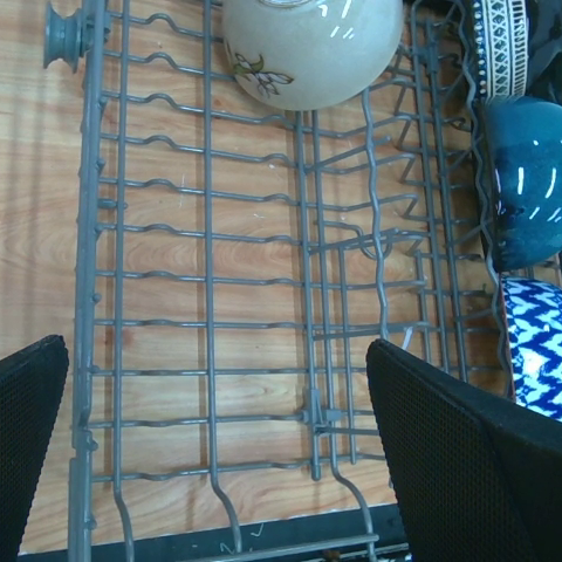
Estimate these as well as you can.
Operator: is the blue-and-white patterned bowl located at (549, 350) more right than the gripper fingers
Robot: yes
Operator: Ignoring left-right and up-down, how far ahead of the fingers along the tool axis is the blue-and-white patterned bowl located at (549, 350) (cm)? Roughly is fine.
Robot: For the fingertips to be even with the blue-and-white patterned bowl located at (549, 350), the arm must advance 8 cm.
